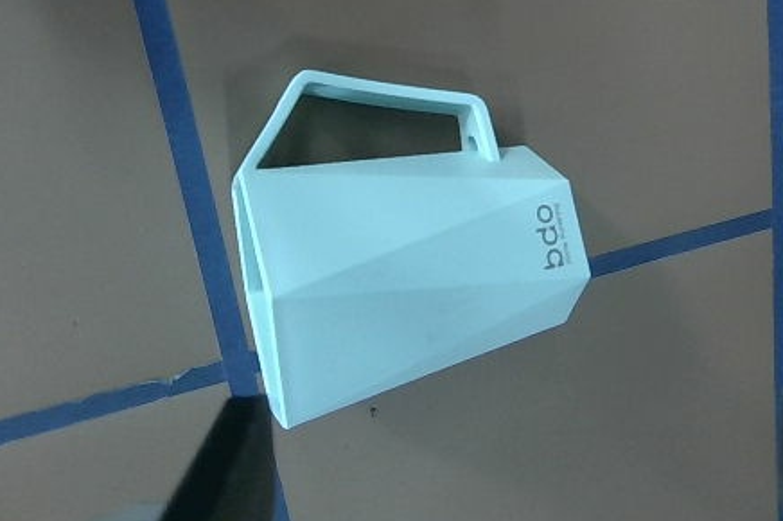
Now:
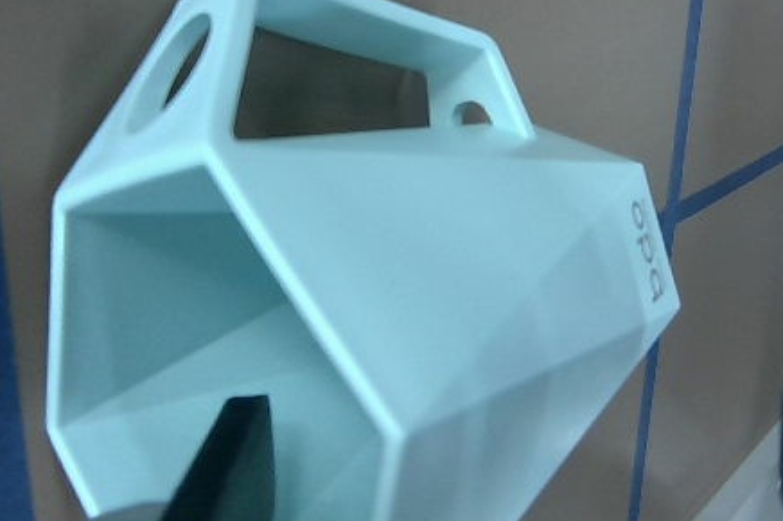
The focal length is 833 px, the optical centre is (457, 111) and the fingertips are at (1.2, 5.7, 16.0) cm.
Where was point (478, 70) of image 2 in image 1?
[472, 117]
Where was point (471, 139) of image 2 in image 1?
[449, 161]
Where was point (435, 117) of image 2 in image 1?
[462, 144]
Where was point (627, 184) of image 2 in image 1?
[535, 193]
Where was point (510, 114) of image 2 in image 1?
[484, 145]
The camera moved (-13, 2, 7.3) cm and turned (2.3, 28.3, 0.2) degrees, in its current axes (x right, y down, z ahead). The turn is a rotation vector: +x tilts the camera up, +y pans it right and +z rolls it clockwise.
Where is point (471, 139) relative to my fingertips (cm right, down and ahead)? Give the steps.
Same point in image 1: (449, 161)
Lens distortion: small
Corrected for the turn = (449, 161) rotated by (-2.3, -28.3, -0.2) degrees = (-3, 206)
Disparity in x = -3 - 471 = -474 px
Pixels from centre = -3 - 457 = -460 px
Depth = (focal length * move right - pixels from centre * move ahead) / disparity = (833 * (-13) - (-460) * 7.3) / (-474) = (-10829 - (-3358)) / (-474) = -7471 / (-474) = 15.8 cm
Right of the camera = (x - centre x) * depth / focal length = (471 - 457) * 15.8 / 833 = 0.3 cm
Down from the camera = (y - centre y) * depth / focal length = (139 - 111) * 15.8 / 833 = 0.5 cm
Offset = (right, down, depth) - fingertips = (0.3, 0.5, 15.8) - (1.2, 5.7, 16.0) = (-0.9, -5.2, -0.2) cm
Would closing now pinch that exact spot? no
